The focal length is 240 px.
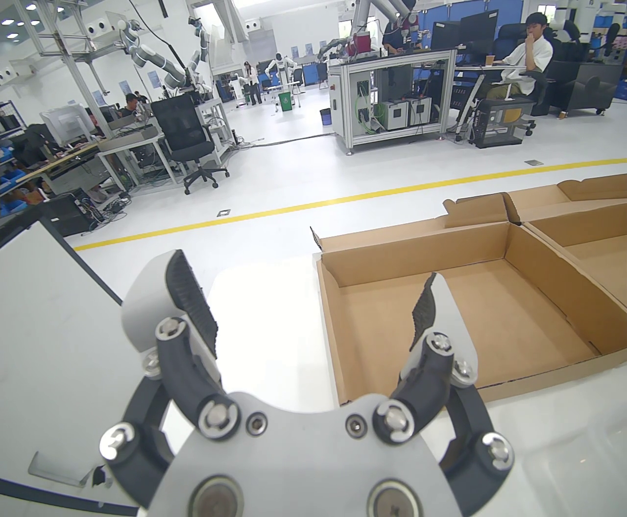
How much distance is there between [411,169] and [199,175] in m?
2.513

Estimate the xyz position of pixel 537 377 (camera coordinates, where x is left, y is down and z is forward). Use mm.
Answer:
(-238, 119, 221)

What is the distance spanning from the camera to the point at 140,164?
3519 millimetres

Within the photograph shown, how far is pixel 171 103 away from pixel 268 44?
4.118 meters

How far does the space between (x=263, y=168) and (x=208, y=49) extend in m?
2.240

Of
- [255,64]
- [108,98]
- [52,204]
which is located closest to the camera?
[52,204]

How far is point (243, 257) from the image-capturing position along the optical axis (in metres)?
1.704

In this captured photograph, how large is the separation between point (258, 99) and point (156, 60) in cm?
371.8

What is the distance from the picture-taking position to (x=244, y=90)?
18.324 feet

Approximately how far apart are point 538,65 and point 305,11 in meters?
4.530

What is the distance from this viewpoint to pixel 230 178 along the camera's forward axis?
2966 mm

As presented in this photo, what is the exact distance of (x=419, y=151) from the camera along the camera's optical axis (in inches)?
101.72

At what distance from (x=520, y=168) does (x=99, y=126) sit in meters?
5.071

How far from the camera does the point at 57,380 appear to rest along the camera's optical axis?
35.9cm

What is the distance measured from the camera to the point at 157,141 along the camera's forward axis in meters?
2.883

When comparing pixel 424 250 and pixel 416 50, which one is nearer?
pixel 424 250

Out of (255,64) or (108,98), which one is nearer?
(108,98)

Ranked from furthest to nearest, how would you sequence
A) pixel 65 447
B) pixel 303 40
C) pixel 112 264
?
pixel 303 40 > pixel 112 264 > pixel 65 447

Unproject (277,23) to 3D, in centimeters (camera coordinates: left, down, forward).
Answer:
(60.1, -505.7, 465.8)

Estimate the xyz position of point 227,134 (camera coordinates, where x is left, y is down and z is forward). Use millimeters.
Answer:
(1283, -2081, 3777)

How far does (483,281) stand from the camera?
358 millimetres

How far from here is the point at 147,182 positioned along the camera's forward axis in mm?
3489
